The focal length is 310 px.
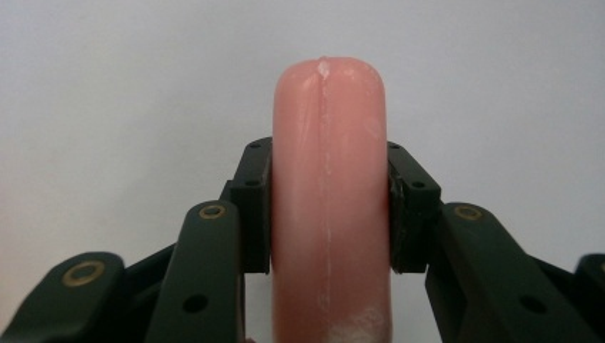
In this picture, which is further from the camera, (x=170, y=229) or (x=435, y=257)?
(x=170, y=229)

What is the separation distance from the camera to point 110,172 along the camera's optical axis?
0.155 meters

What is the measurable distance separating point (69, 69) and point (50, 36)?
23 mm

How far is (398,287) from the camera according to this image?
0.498ft

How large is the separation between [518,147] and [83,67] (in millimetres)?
242

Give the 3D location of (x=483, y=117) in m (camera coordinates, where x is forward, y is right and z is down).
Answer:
(0.174, 0.102, -0.030)

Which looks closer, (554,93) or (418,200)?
(418,200)

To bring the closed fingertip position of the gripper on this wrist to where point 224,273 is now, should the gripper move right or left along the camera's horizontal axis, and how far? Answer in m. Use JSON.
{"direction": "left", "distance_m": 0.024}

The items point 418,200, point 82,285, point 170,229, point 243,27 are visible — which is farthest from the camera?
point 243,27

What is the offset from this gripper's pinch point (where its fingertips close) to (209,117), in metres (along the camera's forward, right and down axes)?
(0.053, -0.060, -0.030)

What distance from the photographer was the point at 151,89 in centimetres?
16.6

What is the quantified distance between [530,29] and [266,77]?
16.2 centimetres

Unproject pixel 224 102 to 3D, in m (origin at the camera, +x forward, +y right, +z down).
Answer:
(0.167, -0.042, -0.037)

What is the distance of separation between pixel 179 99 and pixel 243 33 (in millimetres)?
52

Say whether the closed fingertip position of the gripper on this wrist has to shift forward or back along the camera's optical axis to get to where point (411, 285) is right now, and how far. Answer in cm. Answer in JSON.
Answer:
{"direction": "forward", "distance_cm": 4.1}

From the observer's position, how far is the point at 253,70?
0.562ft

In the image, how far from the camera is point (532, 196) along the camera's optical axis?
0.166m

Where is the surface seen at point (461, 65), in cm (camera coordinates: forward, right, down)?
(17.9, 9.3, -6.2)

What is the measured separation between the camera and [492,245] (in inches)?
2.52

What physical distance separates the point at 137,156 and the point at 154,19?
80 millimetres

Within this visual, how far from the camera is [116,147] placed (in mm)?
158

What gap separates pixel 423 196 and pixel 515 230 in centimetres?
12.2

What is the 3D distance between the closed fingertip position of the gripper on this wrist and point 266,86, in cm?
8.1

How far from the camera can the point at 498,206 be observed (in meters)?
0.164

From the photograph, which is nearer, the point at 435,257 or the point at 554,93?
the point at 435,257

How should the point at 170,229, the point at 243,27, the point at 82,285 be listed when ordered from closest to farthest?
the point at 82,285
the point at 170,229
the point at 243,27

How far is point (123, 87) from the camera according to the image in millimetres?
165
